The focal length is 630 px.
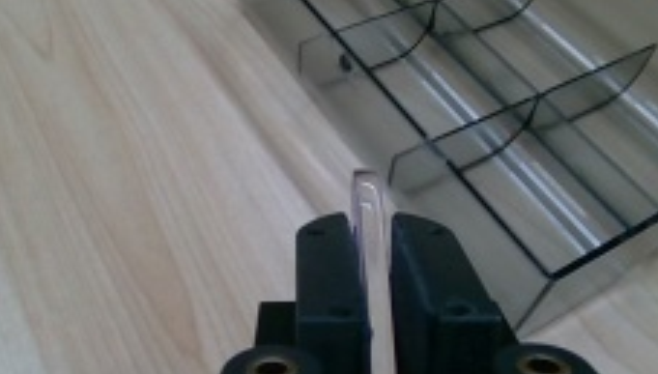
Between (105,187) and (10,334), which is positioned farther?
(105,187)

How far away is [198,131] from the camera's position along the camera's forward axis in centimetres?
23.1

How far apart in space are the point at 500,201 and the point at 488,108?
4.4 centimetres

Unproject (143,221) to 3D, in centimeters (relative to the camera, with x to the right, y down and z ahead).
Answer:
(-6.1, 1.2, 20.5)

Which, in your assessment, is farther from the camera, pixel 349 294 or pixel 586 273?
pixel 586 273

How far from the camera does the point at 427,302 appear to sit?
0.076m

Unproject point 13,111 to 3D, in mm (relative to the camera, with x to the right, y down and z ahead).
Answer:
(-116, -27, 230)

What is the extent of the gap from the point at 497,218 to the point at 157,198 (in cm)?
11.3

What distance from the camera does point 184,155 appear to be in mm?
223

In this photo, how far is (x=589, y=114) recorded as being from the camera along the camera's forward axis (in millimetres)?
245

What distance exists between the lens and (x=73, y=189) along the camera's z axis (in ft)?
0.691

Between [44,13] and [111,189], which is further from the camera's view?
[44,13]

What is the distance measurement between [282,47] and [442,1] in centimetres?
6.4

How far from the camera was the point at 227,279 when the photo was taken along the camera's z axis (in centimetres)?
19.4

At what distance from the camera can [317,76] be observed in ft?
0.745

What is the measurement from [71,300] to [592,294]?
6.29 inches

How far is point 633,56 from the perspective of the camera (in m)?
0.233
